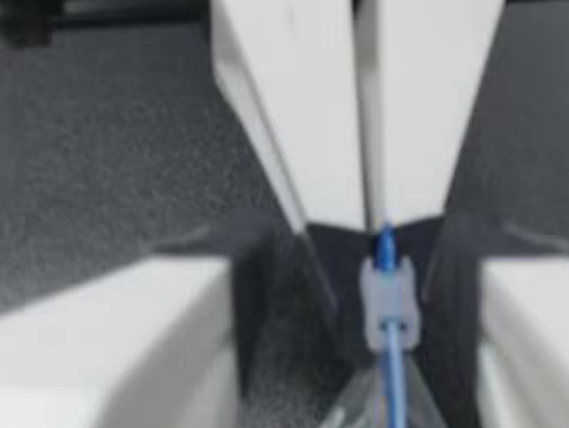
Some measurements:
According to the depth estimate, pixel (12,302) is 336 mm from the camera.
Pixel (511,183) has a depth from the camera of 353 mm.
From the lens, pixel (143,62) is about 379 mm away.
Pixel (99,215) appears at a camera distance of 350 mm.
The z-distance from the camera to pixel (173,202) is 352 mm.
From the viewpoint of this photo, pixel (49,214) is 351 mm away.
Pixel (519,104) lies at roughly 368 mm from the camera.
